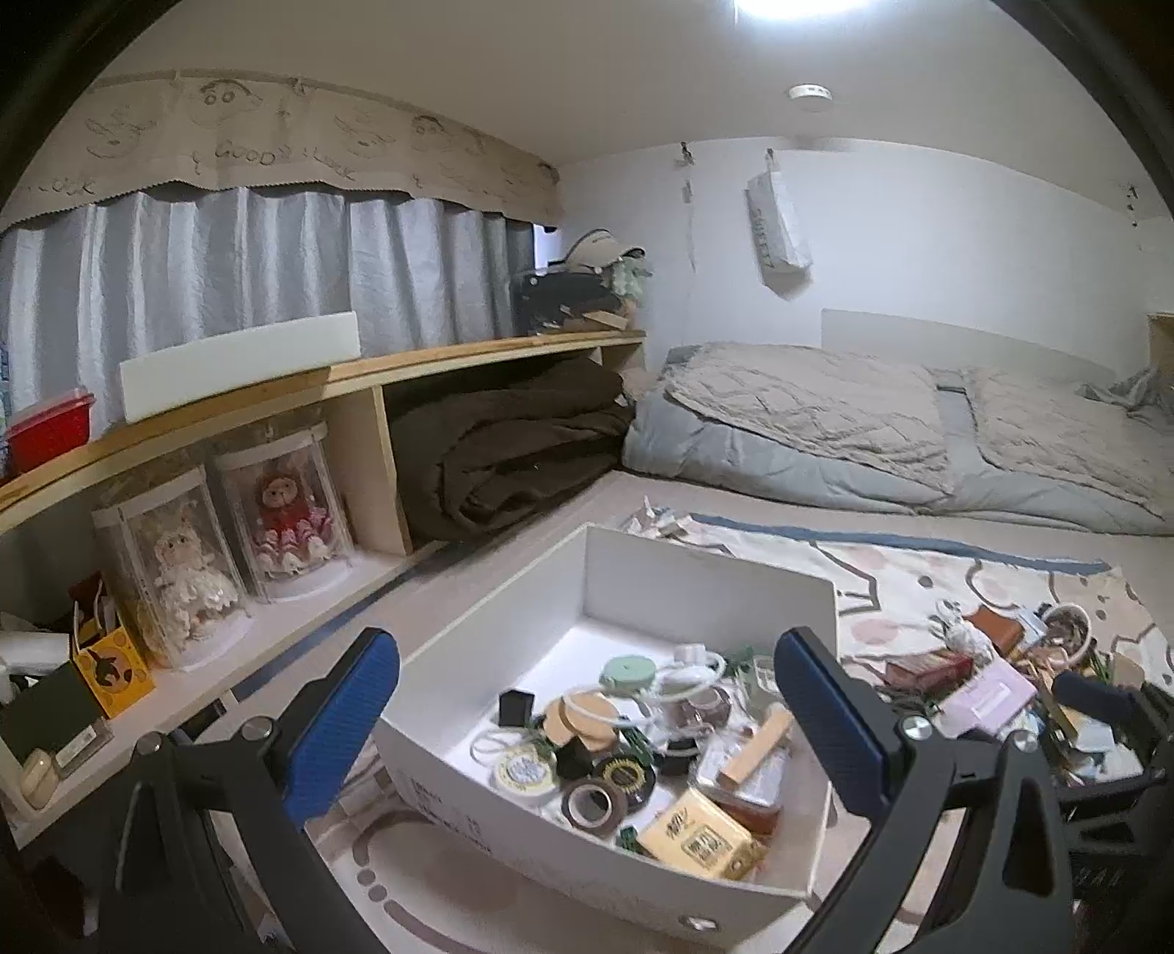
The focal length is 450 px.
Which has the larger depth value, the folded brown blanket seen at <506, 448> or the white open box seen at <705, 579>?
The folded brown blanket is deeper.

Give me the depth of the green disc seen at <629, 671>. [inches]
Estimated at 15.7 inches.

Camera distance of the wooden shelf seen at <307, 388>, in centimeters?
43.4 centimeters, roughly.

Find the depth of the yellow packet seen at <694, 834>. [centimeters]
The camera is 22.0 centimeters from the yellow packet seen at <694, 834>.

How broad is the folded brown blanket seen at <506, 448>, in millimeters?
My estimate is 206 millimeters.

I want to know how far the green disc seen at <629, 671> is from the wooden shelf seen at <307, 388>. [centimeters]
That's roughly 46.0 centimeters.

